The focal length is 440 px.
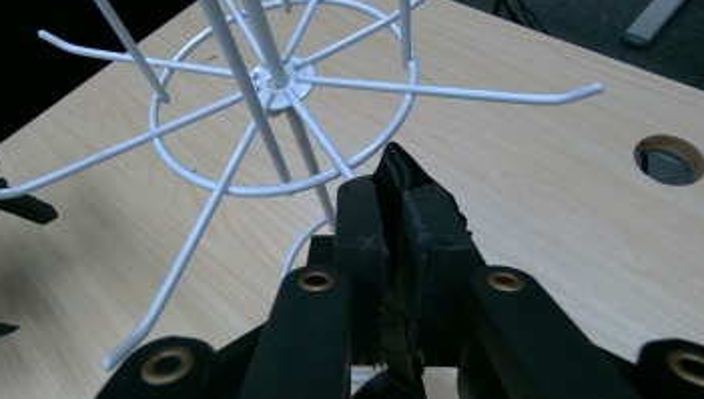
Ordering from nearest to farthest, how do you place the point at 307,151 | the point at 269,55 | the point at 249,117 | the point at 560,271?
the point at 269,55 < the point at 307,151 < the point at 560,271 < the point at 249,117

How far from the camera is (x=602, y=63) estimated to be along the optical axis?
0.40 m

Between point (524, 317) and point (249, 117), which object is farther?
point (249, 117)

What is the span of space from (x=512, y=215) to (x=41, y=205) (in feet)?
1.22

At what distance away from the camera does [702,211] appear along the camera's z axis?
31.5 cm

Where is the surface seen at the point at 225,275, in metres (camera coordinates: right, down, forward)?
(-0.101, 0.061, 0.349)

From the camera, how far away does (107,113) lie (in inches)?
18.63

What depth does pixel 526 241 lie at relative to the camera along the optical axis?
0.32m

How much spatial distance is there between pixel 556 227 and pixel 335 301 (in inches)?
11.93

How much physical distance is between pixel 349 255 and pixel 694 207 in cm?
34.7

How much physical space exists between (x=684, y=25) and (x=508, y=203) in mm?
1283

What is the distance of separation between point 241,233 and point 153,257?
0.08m

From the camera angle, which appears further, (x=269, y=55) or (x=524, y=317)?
(x=269, y=55)

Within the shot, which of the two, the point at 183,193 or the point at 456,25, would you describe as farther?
the point at 456,25

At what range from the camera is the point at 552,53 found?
417 millimetres

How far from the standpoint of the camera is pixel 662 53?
1.17 metres

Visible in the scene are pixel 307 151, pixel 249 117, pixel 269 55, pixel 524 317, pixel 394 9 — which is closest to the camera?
pixel 524 317

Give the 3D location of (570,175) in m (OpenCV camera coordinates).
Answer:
(0.173, -0.019, 0.346)

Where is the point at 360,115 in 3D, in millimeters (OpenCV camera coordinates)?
(8, -80, 413)

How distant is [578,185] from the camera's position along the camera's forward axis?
34.1cm

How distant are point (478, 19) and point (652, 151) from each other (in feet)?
0.70

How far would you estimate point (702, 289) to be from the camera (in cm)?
28.9

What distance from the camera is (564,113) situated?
1.238 feet
